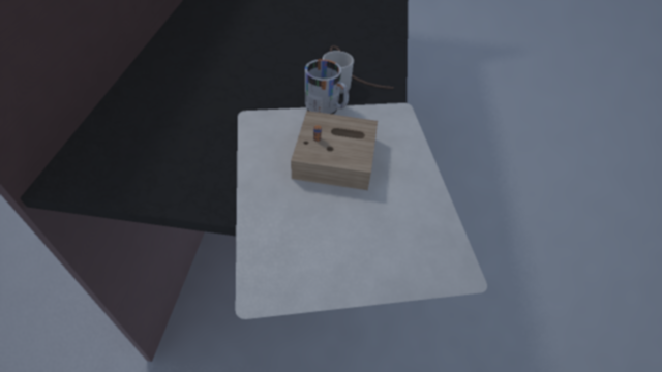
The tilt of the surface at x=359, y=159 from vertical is 90 deg.
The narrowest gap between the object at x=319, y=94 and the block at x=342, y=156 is 5 cm.
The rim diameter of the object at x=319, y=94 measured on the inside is 7 cm.
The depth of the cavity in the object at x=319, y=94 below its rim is 10 cm.
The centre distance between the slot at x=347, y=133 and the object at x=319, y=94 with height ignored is 16 cm.
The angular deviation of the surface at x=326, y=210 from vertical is 90 deg.
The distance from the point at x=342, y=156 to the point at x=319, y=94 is 19 cm.
